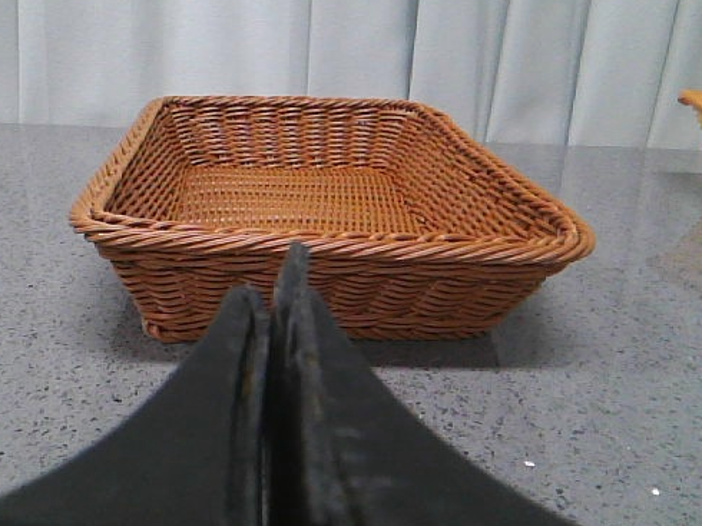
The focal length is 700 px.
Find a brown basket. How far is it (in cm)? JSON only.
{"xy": [335, 242], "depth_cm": 30.0}
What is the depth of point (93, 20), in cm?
75.6
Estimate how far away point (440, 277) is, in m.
0.315
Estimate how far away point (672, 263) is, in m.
0.474
